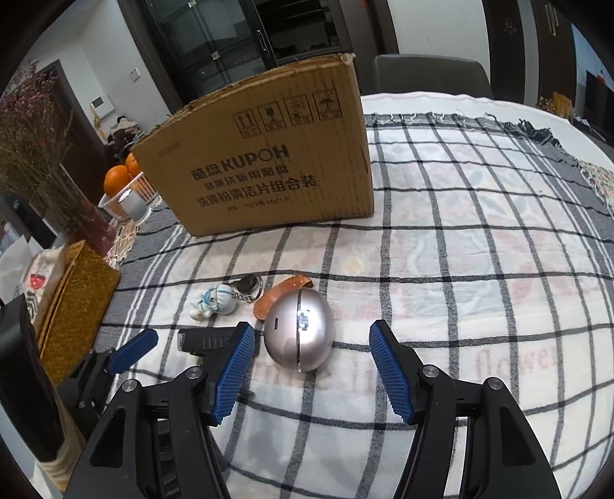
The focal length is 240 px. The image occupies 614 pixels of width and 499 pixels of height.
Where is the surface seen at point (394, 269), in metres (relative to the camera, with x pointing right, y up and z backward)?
(0.070, -0.004, -0.189)

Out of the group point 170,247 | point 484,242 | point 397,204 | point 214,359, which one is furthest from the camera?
point 170,247

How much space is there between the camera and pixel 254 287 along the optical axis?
216 mm

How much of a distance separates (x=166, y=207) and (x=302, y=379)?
0.397 m

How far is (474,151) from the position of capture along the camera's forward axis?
0.843 ft

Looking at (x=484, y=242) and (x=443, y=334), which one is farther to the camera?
(x=484, y=242)

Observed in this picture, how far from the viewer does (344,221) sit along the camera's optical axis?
0.235 meters

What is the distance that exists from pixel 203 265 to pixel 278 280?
10.3cm

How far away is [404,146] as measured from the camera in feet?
0.966

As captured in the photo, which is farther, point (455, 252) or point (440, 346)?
point (455, 252)

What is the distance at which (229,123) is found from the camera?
0.154 meters

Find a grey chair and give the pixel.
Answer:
(430,73)

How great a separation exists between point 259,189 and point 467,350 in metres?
0.221

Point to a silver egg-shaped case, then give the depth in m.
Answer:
(299,330), 0.149 m

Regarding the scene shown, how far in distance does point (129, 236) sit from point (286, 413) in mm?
465

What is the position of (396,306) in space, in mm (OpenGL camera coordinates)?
(65, -32, -170)

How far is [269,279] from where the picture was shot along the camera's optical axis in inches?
8.57

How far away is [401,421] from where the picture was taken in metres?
0.121

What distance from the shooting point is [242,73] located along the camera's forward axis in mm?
1143
